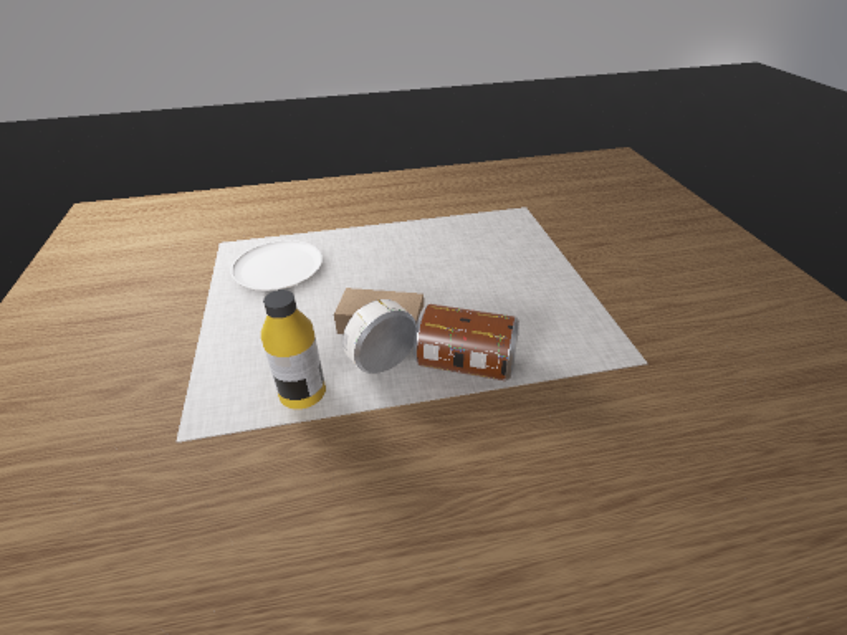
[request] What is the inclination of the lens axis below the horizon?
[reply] Approximately 39 degrees
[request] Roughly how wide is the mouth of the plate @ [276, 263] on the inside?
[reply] Approximately 13.2 centimeters
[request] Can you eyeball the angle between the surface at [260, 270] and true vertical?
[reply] Approximately 90 degrees
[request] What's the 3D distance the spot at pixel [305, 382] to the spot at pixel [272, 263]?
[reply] Approximately 31.1 centimeters
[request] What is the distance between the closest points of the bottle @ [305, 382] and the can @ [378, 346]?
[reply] Approximately 3.0 centimeters
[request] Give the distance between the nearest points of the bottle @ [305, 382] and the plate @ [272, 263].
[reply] Approximately 17.5 centimeters
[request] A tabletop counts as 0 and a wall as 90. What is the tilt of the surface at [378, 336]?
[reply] Approximately 89 degrees
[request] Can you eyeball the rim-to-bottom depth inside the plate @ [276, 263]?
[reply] Approximately 0.8 centimeters
